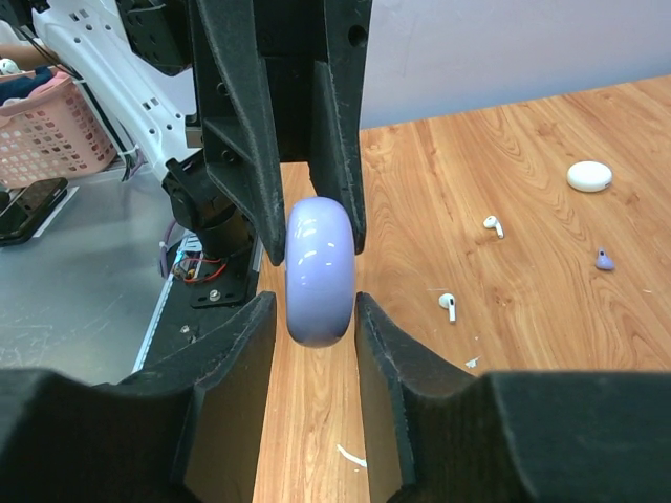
depth from camera for the tiny purple earbud located at (603, 259)
Use cm.
The depth is 42.3 cm.
Which one's further back, the purple case located at (320, 252) or the spot at (493, 100)?
The spot at (493, 100), it's more distant.
Who's farther from the camera here, the spot at (124, 225) or the spot at (312, 105)?
The spot at (124, 225) is further.
What depth would a depth sensor at the camera report for the spot at (434, 195) (cm)?
Approximately 56.3 cm.
